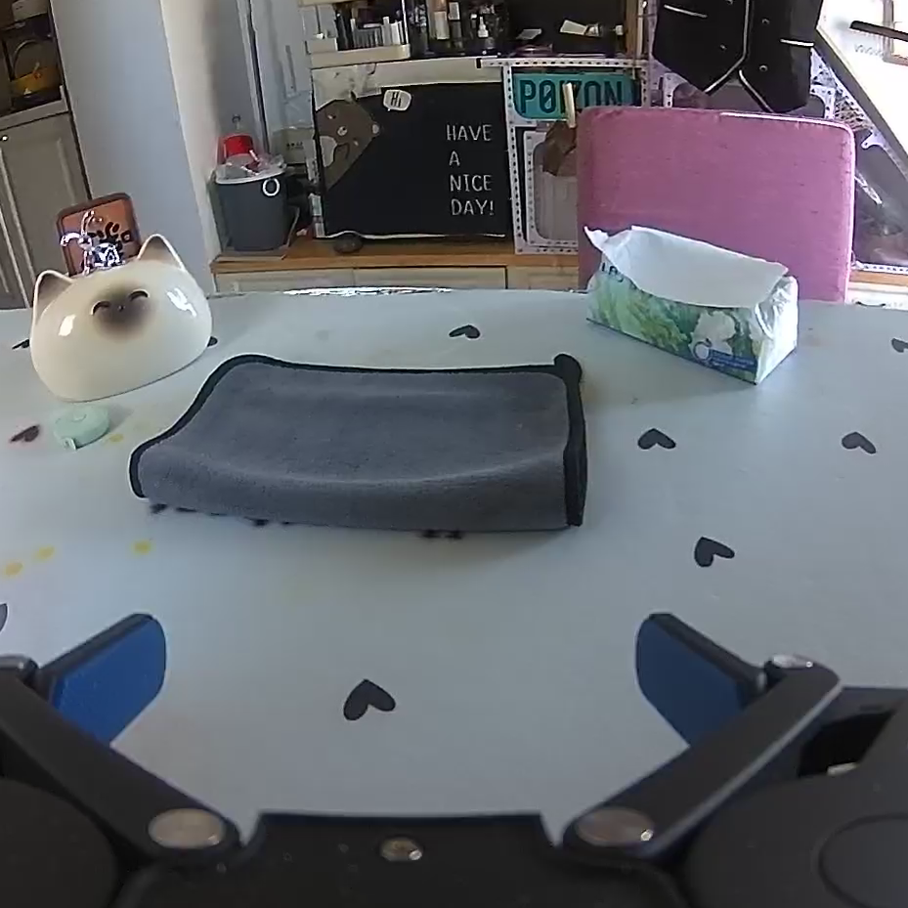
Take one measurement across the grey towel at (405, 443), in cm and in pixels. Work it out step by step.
True span: about 29.5 cm
Edges: (144, 444), (584, 443)
Span in pixels = sqrt((584 - 144)^2 + (444 - 443)^2) = 440 px
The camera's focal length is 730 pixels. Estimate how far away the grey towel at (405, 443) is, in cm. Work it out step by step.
Distance from the camera = focal length * true span / span in pixels = 730 * 29.5 / 440 = 48.9 cm
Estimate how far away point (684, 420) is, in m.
0.500
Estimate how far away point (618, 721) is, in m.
0.309
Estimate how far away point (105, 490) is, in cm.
50.0
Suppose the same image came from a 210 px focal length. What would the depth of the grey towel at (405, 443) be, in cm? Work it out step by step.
Distance from the camera = focal length * true span / span in pixels = 210 * 29.5 / 440 = 14.1 cm
